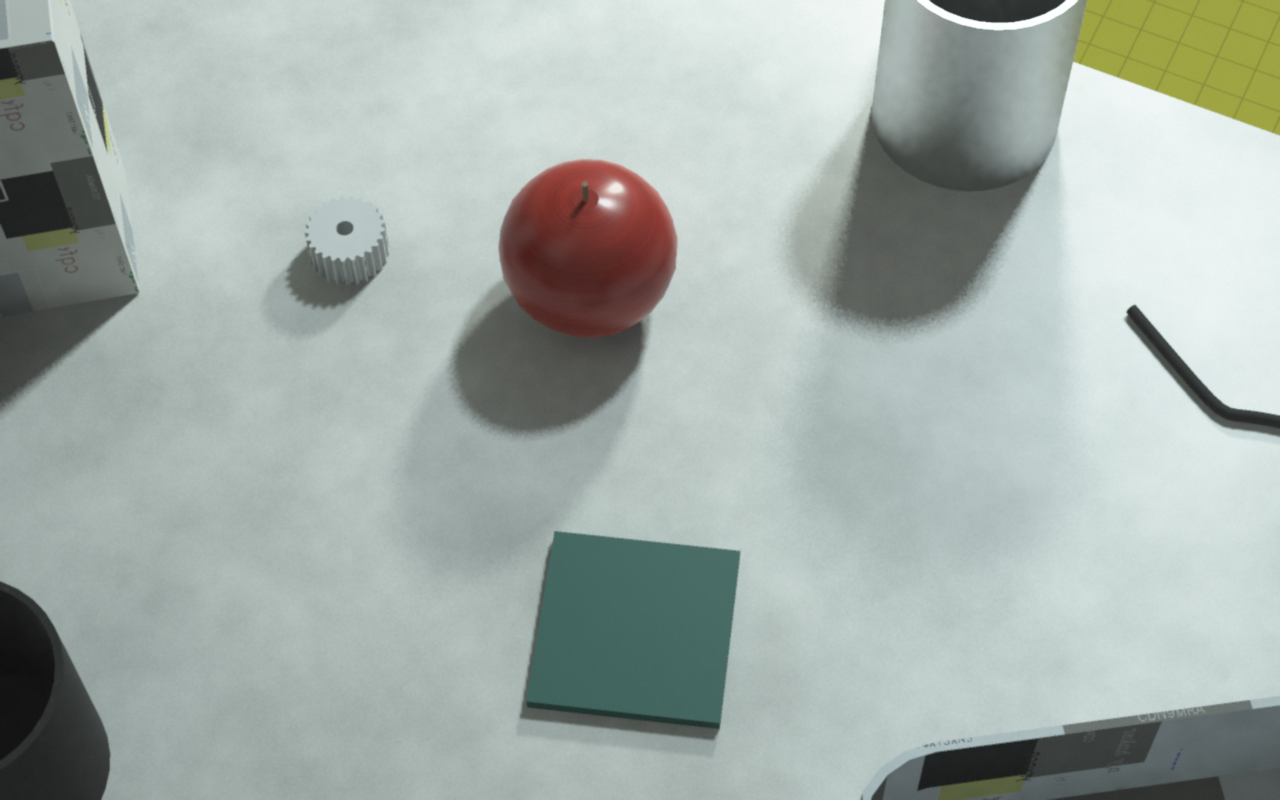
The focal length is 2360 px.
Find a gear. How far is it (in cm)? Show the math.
Position in the image: (347, 240)
Edges: (339, 198), (354, 282)
Apparent span = √((354 − 339)² + (282 − 198)²) = 85 px
Actual span ≈ 3.7 cm
Distance from the camera = focal length × actual span ÷ apparent span = 2360 × 3.7 ÷ 85 = 102.7 cm
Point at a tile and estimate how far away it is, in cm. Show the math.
Position in the image: (635, 630)
Edges: (540, 618), (730, 639)
Apparent span = √((730 − 540)² + (639 − 618)²) = 191 px
Actual span ≈ 7.4 cm
Distance from the camera = focal length × actual span ÷ apparent span = 2360 × 7.4 ÷ 191 = 91.4 cm
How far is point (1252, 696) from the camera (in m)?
0.906
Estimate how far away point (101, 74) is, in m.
1.073
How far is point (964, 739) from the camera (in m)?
0.829
